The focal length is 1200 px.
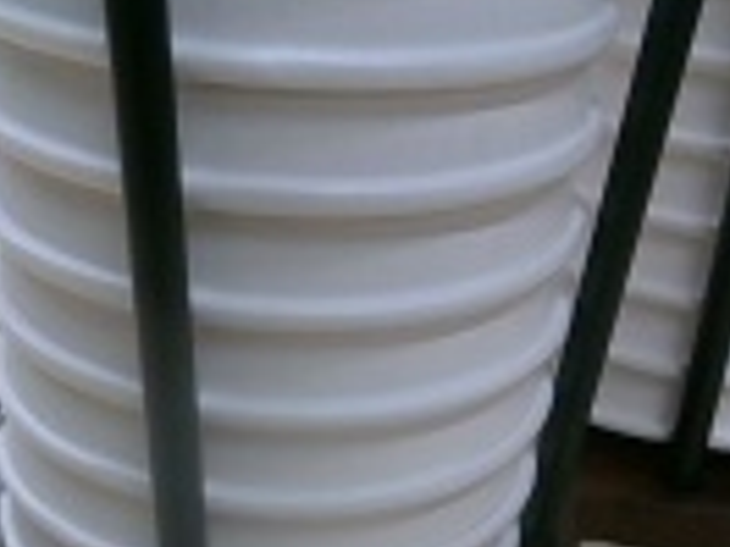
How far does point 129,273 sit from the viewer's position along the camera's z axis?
0.447 feet

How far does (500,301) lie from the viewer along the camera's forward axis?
0.502ft

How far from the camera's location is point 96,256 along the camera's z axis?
144mm

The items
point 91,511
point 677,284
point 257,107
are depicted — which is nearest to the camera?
point 257,107

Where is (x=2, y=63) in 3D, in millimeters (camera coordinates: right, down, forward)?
(-44, -25, 145)

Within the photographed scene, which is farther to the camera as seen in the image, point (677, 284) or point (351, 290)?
point (677, 284)

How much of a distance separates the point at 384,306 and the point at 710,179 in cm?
8.3

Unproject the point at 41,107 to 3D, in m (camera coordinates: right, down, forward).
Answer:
(-0.038, -0.019, 0.141)

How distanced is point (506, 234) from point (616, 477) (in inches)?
3.44

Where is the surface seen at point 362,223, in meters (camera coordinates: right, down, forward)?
(0.000, -0.005, 0.139)

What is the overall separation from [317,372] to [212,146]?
3.1cm

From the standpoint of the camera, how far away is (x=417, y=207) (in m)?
0.138

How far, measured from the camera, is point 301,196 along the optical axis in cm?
13.4

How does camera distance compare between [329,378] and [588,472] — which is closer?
[329,378]

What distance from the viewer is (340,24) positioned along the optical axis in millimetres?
128

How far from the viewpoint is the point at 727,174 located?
0.658 ft

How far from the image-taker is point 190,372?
14.1 centimetres

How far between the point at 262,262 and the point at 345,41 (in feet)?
0.089

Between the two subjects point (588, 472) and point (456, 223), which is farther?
point (588, 472)

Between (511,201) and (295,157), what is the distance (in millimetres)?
29

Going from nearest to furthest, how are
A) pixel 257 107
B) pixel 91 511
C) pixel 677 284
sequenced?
pixel 257 107 < pixel 91 511 < pixel 677 284

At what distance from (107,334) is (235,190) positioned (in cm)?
2.9

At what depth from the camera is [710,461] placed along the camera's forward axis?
8.87 inches
